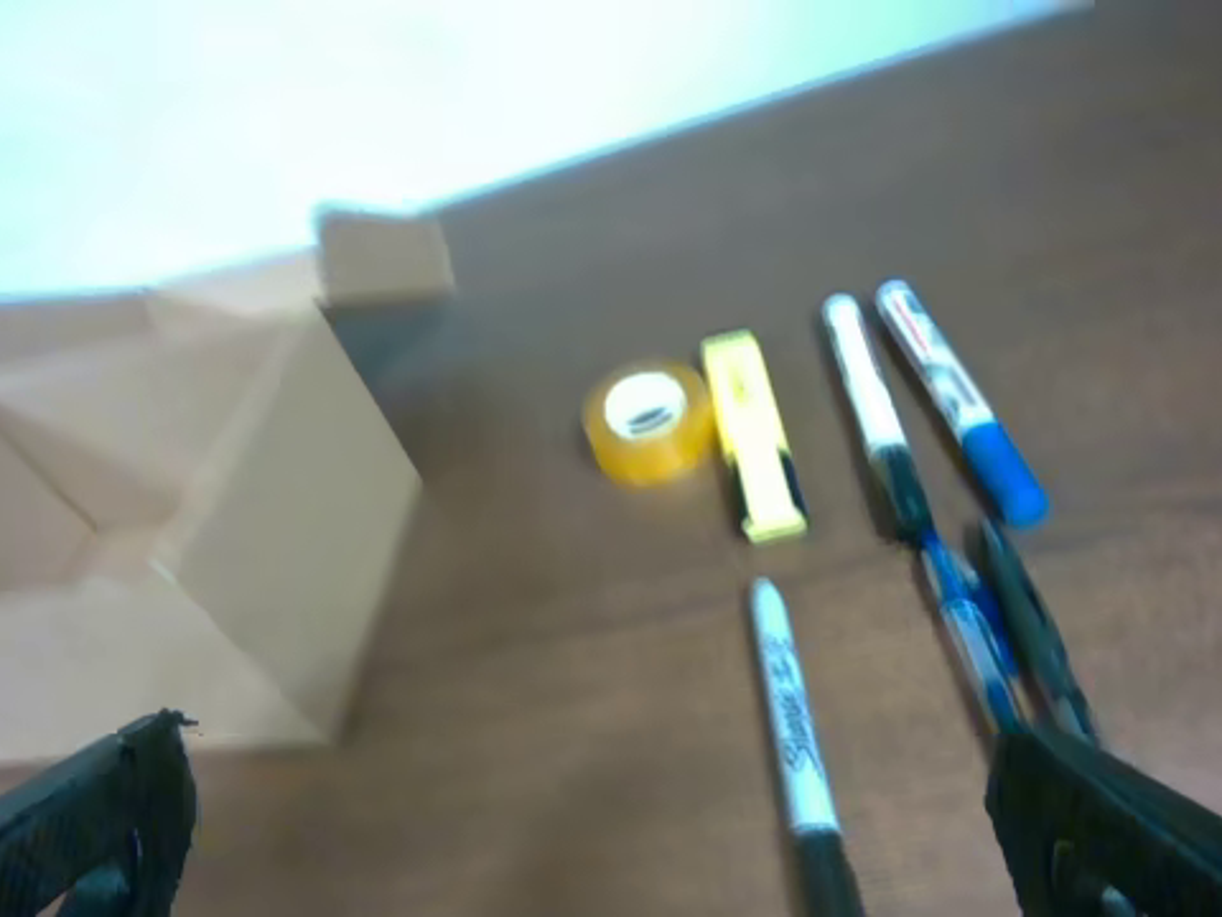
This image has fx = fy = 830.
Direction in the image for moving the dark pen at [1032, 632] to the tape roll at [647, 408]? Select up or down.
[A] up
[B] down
[A] up

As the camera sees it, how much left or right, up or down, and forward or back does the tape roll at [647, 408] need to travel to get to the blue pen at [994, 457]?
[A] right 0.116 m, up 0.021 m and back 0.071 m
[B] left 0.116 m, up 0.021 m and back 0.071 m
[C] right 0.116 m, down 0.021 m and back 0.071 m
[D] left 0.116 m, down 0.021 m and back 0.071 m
[C] right 0.116 m, down 0.021 m and back 0.071 m

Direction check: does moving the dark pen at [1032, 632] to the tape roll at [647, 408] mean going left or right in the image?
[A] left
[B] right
[A] left

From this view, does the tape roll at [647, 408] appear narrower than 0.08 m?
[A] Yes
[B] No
[A] Yes

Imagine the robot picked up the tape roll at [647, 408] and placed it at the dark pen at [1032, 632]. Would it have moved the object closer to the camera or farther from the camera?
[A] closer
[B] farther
[A] closer

